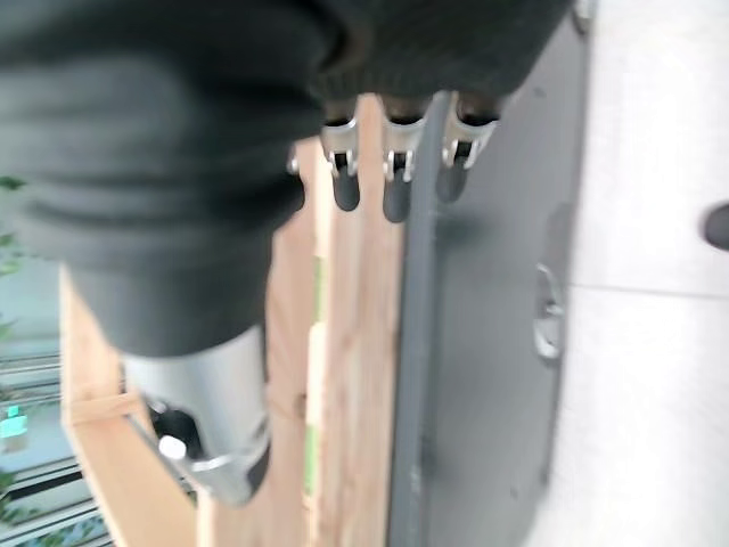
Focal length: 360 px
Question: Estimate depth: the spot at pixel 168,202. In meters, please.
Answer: About 0.052 m

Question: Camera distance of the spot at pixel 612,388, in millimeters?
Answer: About 538 mm

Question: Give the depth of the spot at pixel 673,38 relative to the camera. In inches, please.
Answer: About 19.5 in

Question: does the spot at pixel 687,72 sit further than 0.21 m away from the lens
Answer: Yes

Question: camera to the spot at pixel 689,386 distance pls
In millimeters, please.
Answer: About 483 mm

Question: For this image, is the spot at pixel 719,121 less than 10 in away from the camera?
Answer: No

